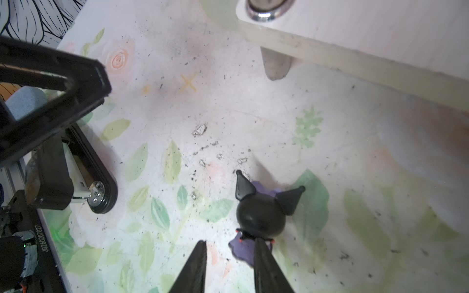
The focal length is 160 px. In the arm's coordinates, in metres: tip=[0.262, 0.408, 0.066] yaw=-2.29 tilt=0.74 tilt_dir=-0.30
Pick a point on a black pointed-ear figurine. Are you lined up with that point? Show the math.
Black pointed-ear figurine: at (262, 211)
Where the gripper would land, going straight down: (241, 236)
Offset right in the picture ≈ 0.017 m
Offset up in the picture ≈ 0.017 m
Picture right, in the arm's axes = (cos(yaw), sin(yaw)) = (cos(-2.29), sin(-2.29)) = (-0.659, -0.752)
Picture up, in the arm's axes = (-sin(yaw), cos(yaw)) = (0.752, -0.659)
Move = offset right × picture right + offset up × picture up = 0.017 × (-0.659, -0.752) + 0.017 × (0.752, -0.659) = (0.002, -0.024) m
Target = tip + move = (0.262, 0.408) + (0.002, -0.024) = (0.264, 0.384) m
Length of the move = √(0.002² + (-0.024)²) = 0.024 m
Lined up (within 0.02 m)? 0.024 ≥ 0.02, so no
